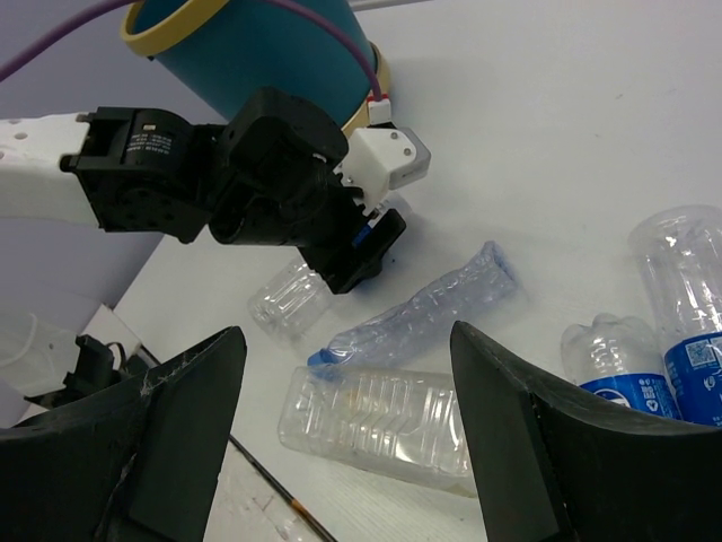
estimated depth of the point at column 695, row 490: 44 mm
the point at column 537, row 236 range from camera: 415 mm
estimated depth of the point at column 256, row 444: 475 mm
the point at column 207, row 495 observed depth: 111 mm
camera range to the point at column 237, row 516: 445 mm
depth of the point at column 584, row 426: 63 mm
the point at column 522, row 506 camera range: 83 mm
